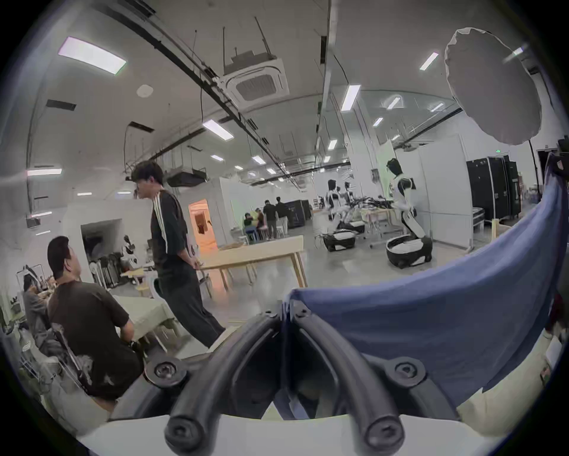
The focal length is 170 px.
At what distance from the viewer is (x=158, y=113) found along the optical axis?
3.585 metres

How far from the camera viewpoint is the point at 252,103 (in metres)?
2.561

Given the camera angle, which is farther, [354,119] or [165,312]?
[354,119]

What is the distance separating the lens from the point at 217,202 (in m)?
6.654

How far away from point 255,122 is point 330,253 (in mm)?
6106

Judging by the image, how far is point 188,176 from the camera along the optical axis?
5.648m

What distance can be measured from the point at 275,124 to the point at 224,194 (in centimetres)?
386.0

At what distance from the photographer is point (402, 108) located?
5.241 metres

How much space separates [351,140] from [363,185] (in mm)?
1620

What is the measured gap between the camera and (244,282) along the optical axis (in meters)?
3.025

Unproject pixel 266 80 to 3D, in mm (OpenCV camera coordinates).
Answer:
(-285, -2368, 2007)

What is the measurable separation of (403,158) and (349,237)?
6.940 ft

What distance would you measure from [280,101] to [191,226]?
6.423 metres

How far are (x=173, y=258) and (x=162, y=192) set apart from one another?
446 mm

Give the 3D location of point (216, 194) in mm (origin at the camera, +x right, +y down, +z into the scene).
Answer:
(-2840, -1412, 6604)

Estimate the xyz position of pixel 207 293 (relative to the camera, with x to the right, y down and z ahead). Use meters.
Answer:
(-1.417, 1.175, 2.727)

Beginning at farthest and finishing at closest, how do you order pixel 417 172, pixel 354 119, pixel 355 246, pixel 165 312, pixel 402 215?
pixel 354 119 → pixel 355 246 → pixel 417 172 → pixel 402 215 → pixel 165 312

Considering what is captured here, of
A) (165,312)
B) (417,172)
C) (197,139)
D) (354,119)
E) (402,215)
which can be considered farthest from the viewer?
(197,139)

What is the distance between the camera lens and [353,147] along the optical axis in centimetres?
502.9

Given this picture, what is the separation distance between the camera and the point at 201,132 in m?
3.647

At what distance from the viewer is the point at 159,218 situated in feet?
2.828

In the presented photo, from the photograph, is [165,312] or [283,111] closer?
[165,312]

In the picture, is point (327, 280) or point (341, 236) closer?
point (327, 280)
